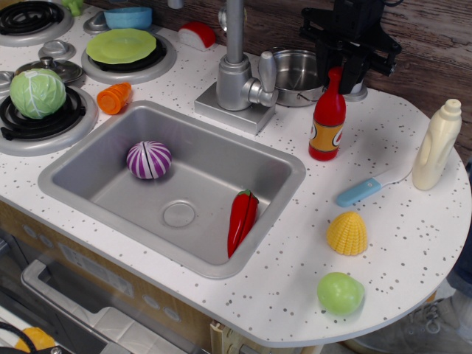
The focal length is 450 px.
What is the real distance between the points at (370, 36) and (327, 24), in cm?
4.1
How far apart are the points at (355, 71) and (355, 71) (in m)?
0.001
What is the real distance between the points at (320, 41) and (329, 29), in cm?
1.6
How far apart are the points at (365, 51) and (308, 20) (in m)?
0.066
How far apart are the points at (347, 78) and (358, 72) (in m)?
0.015
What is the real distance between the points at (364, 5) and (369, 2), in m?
0.007
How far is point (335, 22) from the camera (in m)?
0.401
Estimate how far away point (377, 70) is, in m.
0.414
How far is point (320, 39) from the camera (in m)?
0.426
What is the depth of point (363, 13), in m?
0.379
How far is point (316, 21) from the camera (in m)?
0.420
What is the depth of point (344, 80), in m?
0.437
